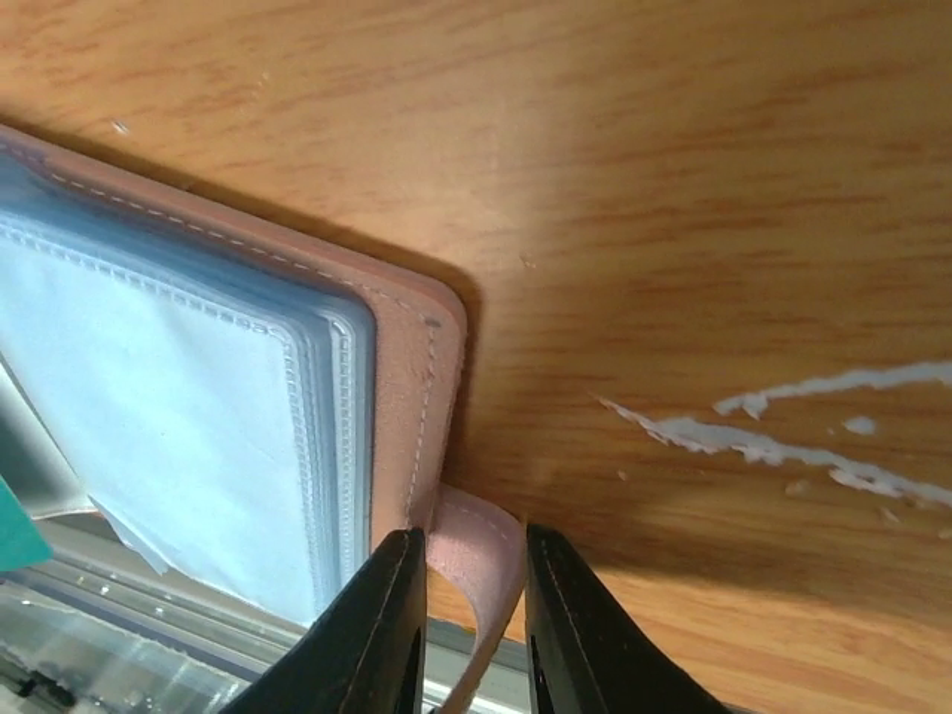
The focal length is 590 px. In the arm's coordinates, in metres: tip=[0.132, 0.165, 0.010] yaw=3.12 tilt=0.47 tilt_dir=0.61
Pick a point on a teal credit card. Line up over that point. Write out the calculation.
Teal credit card: pixel (24, 546)
Where the gripper would land: (475, 560)
Offset right in the image ≈ -0.101 m
Offset up in the image ≈ -0.030 m (measured parallel to the ground, though from here the point appears above the landing spot)
Image right, in the arm's axes = (cos(yaw), sin(yaw)) = (cos(3.12), sin(3.12)) = (-1.000, 0.022)
Image up, in the arm's axes = (-sin(yaw), cos(yaw)) = (-0.022, -1.000)
Move = offset right * image right + offset up * image up = -0.101 * (-1.000, 0.022) + (-0.030) * (-0.022, -1.000) = (0.102, 0.028) m
New position = tip + move = (0.132, 0.165) + (0.102, 0.028) = (0.234, 0.193) m
Distance to move = sqrt(0.102^2 + 0.028^2) = 0.106 m
Lined up before moving (within 0.02 m)? 0.106 >= 0.02, so no
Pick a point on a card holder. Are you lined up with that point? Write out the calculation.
Card holder: pixel (229, 372)
Where the gripper would land: (475, 560)
Offset right in the image ≈ -0.031 m
Offset up in the image ≈ 0.037 m
Image right, in the arm's axes = (cos(yaw), sin(yaw)) = (cos(3.12), sin(3.12)) = (-1.000, 0.022)
Image up, in the arm's axes = (-sin(yaw), cos(yaw)) = (-0.022, -1.000)
Move = offset right * image right + offset up * image up = -0.031 * (-1.000, 0.022) + 0.037 * (-0.022, -1.000) = (0.030, -0.038) m
New position = tip + move = (0.132, 0.165) + (0.030, -0.038) = (0.162, 0.127) m
Distance to move = sqrt(0.030^2 + (-0.038)^2) = 0.048 m
Lined up (within 0.02 m)? 0.048 >= 0.02, so no
